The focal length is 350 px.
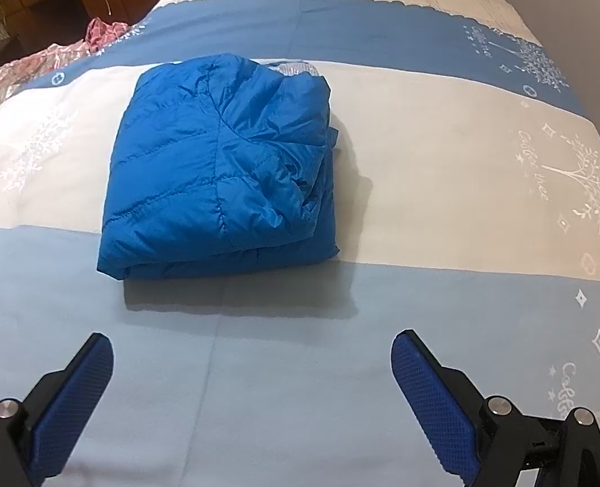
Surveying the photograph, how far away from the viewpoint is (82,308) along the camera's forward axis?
30.2 cm

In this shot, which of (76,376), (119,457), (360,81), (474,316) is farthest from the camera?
(360,81)

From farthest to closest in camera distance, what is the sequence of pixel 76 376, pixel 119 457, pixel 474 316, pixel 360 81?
1. pixel 360 81
2. pixel 474 316
3. pixel 119 457
4. pixel 76 376

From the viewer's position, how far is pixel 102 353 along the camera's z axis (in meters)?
0.095

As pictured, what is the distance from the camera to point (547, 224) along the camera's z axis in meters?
0.347

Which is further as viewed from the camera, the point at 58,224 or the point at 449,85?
the point at 449,85

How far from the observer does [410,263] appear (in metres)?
0.327

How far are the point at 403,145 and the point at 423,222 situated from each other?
10.8 centimetres

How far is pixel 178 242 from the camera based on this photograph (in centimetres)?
27.2

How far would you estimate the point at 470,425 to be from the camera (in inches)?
2.70

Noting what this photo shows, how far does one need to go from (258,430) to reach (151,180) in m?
0.239

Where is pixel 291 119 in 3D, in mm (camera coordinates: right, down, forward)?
(-6, -116, 312)

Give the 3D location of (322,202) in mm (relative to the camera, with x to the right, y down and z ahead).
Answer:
(21, -37, 314)

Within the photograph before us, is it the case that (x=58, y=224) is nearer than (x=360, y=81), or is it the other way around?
(x=58, y=224)

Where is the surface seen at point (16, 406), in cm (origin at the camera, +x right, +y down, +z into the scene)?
(-6.6, 4.1, 5.6)

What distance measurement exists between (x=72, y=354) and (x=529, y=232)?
51.3 cm

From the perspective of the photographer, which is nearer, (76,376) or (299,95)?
(76,376)

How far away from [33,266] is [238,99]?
0.310 metres

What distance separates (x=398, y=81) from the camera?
456 mm

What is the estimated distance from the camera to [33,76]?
43.51 inches

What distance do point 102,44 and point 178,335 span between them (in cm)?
120.1

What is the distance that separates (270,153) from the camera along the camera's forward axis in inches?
11.42
